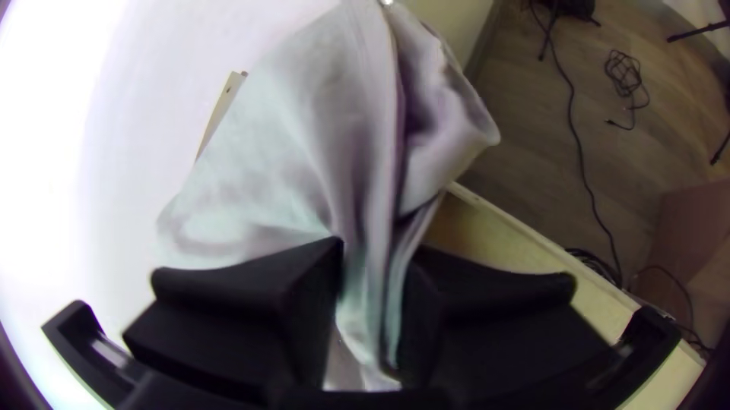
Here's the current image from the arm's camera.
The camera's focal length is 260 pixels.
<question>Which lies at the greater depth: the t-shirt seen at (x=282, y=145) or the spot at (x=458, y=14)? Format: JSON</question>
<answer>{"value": "spot at (x=458, y=14)"}</answer>
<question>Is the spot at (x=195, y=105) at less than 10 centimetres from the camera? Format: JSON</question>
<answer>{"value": false}</answer>
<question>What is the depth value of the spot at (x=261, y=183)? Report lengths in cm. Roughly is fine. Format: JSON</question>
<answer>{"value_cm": 14}</answer>
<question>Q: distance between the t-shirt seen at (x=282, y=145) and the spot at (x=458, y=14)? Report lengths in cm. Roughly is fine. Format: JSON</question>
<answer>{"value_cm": 80}</answer>
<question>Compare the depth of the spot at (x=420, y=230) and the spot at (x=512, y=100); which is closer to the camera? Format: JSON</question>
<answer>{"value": "spot at (x=420, y=230)"}</answer>
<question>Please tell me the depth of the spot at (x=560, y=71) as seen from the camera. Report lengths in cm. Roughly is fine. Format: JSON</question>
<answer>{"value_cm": 74}</answer>
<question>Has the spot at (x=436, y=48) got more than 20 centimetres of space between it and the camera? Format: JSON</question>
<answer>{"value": false}</answer>
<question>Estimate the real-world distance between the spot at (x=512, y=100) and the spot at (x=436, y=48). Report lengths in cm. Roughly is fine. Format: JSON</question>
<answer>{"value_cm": 95}</answer>
